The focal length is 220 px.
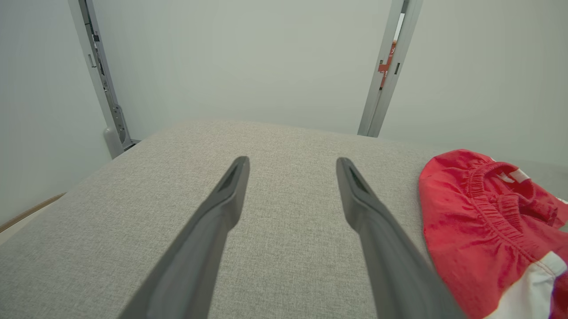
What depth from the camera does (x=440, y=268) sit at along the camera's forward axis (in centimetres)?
20.5

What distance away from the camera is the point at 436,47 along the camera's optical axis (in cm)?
61.8

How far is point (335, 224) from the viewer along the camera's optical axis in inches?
9.84

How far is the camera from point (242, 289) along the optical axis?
190 millimetres

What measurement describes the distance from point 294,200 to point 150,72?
79.1cm

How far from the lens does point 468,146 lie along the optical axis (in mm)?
742

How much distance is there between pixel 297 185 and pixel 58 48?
65.7 centimetres

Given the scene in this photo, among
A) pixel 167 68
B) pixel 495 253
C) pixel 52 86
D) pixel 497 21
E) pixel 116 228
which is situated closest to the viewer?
pixel 495 253

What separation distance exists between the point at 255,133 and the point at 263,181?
0.164m

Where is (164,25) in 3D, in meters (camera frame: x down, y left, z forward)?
(-0.416, 0.385, 0.690)

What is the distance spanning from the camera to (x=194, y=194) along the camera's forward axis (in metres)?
0.279

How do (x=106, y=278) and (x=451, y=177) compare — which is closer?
(x=106, y=278)

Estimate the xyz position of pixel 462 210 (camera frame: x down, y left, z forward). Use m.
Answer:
(0.063, -0.195, 0.228)

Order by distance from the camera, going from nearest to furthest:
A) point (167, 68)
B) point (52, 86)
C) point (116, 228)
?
1. point (116, 228)
2. point (52, 86)
3. point (167, 68)

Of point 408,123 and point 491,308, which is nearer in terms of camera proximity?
point 491,308

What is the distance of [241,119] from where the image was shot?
82.1cm

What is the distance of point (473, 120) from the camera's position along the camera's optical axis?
0.703 meters

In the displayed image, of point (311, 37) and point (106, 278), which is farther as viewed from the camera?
point (311, 37)

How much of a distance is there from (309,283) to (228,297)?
0.239 ft

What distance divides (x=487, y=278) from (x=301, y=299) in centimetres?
15.9

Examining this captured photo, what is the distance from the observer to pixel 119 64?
0.777 metres

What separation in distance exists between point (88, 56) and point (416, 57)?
934 mm

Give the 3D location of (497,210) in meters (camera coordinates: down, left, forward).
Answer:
(0.062, -0.230, 0.221)
